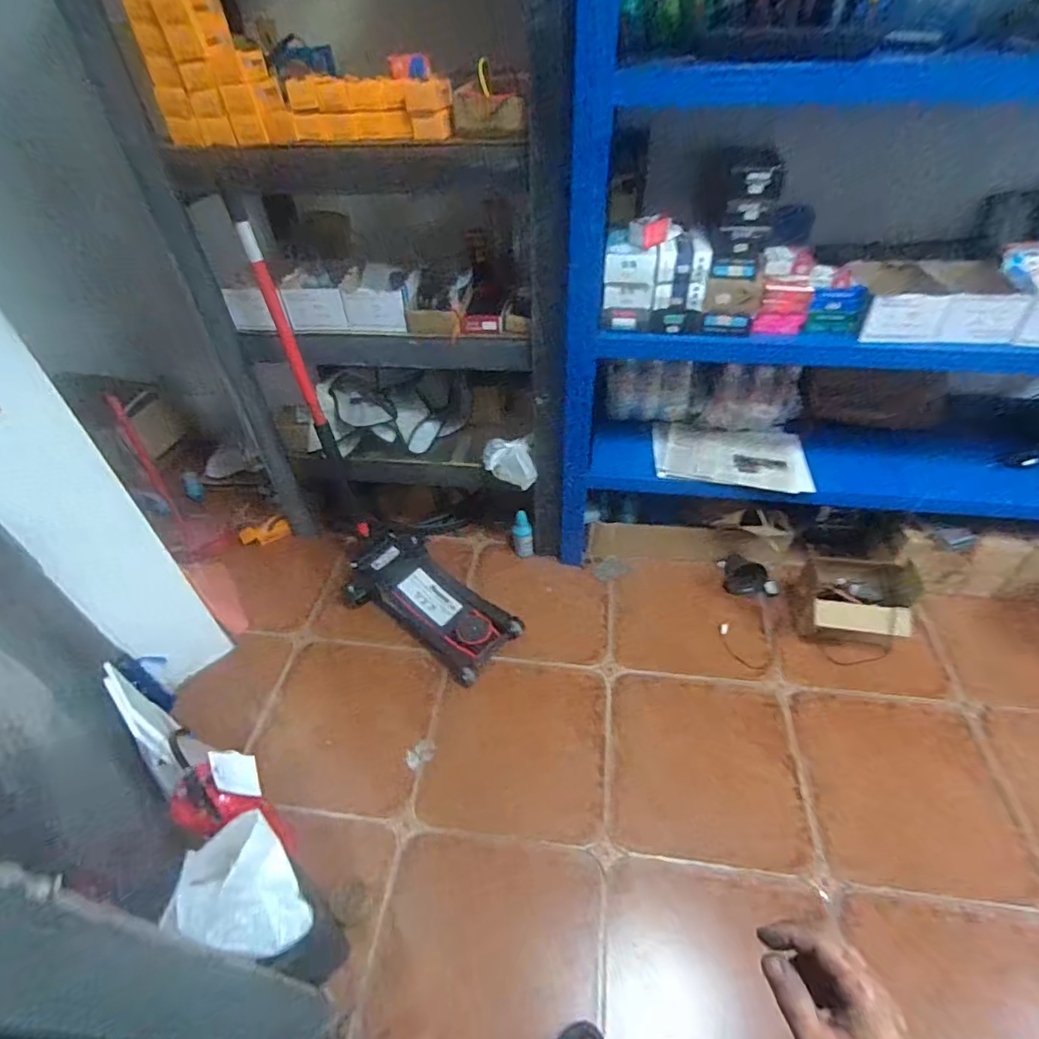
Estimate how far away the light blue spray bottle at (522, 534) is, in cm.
193.8
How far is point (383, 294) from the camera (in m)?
1.48
